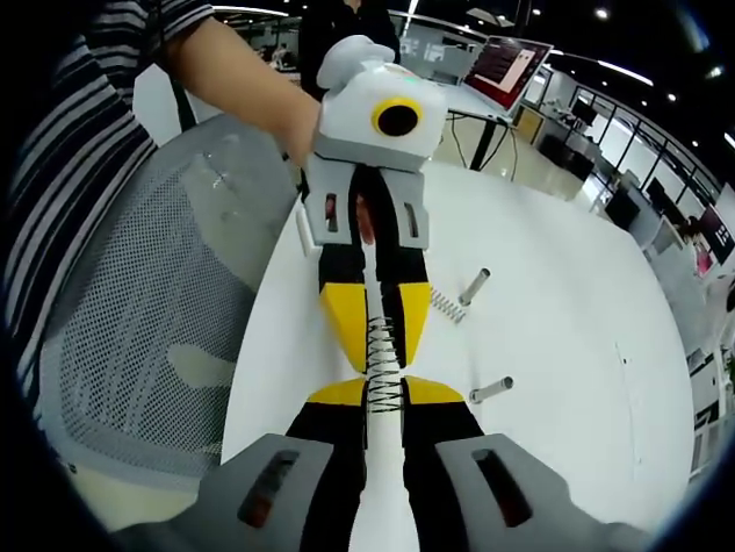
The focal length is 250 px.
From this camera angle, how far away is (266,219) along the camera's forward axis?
1.049ft

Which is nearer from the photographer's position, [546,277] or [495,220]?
[546,277]

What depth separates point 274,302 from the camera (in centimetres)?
25.3

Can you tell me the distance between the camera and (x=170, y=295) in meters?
0.177

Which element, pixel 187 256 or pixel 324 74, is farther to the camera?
pixel 187 256

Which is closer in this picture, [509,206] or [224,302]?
[224,302]

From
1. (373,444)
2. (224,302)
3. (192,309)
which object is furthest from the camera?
(224,302)

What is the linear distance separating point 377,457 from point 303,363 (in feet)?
0.366

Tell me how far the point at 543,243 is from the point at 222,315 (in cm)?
53.8

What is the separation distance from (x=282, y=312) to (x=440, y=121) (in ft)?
0.738

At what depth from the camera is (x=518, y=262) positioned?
0.342m

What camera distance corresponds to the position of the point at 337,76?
0.105m

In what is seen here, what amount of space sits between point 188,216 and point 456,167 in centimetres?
54.4

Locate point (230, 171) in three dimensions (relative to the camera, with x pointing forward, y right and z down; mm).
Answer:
(254, -173, -130)

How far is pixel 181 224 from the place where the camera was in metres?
0.195

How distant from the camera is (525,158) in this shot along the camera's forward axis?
2.958 m

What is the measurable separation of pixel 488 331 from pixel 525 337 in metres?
0.059

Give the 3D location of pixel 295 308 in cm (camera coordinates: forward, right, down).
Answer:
(25.3, -7.7, 3.5)

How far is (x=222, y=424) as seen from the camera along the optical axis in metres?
0.189

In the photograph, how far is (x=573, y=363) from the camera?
23.6 cm

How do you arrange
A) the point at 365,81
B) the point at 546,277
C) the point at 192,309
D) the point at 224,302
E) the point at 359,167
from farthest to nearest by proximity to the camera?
1. the point at 546,277
2. the point at 224,302
3. the point at 192,309
4. the point at 359,167
5. the point at 365,81

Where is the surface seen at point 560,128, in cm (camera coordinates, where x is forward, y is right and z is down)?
(282.3, 350.5, -271.3)

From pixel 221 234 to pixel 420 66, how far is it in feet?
17.811
